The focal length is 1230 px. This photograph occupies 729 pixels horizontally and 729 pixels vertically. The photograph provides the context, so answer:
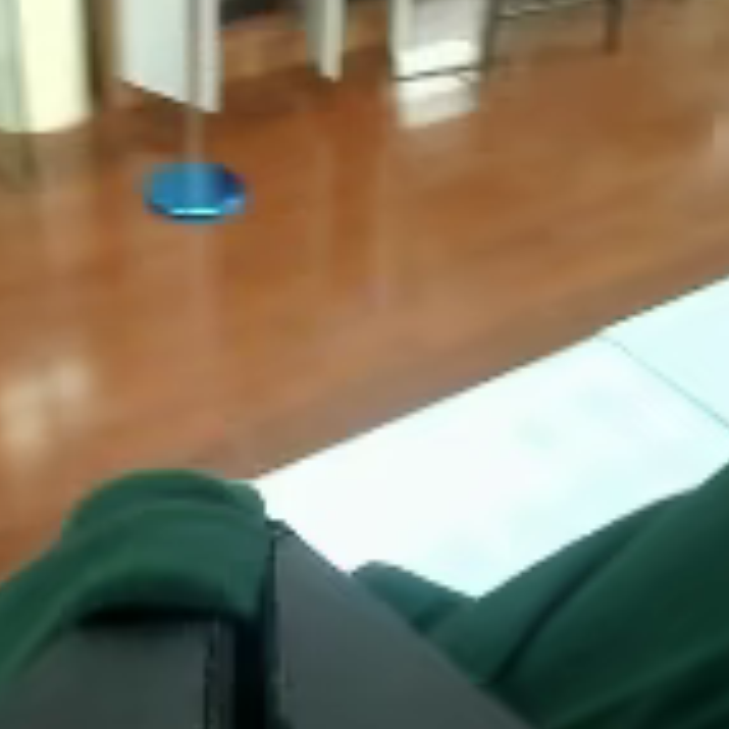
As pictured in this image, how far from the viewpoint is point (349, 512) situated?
39.54 inches

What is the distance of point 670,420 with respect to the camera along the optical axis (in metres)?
1.135

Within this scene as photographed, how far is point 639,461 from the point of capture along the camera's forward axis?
1.087 m

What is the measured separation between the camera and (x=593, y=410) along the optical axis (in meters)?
1.139

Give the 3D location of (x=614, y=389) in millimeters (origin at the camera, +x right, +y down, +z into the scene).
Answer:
(232, 24, 1165)

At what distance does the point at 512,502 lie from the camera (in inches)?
40.74

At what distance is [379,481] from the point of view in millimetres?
1037

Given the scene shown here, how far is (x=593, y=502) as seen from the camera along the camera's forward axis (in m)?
1.044

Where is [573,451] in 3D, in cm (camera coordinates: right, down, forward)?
(18.3, 7.6, 109.2)

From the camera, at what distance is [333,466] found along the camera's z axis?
104.6cm

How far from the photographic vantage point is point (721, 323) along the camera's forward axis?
1.267 metres

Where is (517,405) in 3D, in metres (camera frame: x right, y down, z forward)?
(0.139, 0.037, 1.135)
